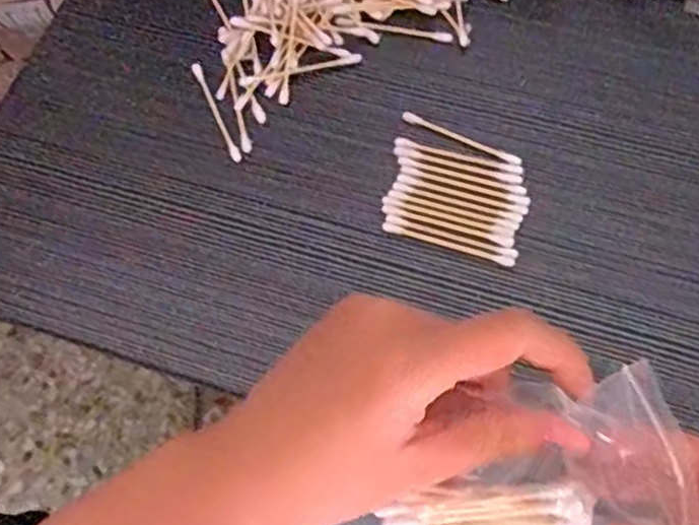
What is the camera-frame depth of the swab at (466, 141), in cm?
39.9
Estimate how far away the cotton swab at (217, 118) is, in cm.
41.4
